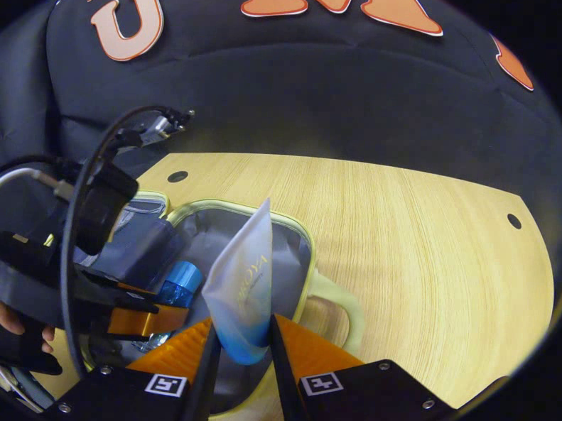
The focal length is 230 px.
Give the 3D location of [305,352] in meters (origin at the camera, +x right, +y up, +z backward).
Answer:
(0.016, -0.079, -0.093)

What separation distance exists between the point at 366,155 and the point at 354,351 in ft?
1.440

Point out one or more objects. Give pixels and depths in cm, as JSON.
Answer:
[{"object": "pale handle", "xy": [342, 312], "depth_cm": 24.9}, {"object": "soft skin care tube", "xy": [246, 277], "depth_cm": 10.4}]

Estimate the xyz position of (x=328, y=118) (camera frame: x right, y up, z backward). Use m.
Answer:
(0.104, 0.211, -0.431)

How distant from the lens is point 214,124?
0.502 meters

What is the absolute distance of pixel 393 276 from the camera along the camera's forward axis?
288mm

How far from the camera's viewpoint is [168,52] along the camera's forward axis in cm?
33.9

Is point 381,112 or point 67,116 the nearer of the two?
point 381,112

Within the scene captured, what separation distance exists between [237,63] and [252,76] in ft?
0.143

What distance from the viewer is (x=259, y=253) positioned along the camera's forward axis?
11.2 cm

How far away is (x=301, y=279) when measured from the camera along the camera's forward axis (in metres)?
0.277

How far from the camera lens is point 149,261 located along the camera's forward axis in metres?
0.254

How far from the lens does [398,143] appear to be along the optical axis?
1.414ft

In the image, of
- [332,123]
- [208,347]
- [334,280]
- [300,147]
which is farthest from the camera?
[300,147]

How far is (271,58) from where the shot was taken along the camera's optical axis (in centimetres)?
33.9

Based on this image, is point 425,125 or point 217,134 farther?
point 217,134

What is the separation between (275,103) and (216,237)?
0.324 metres

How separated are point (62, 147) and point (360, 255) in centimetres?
106.8
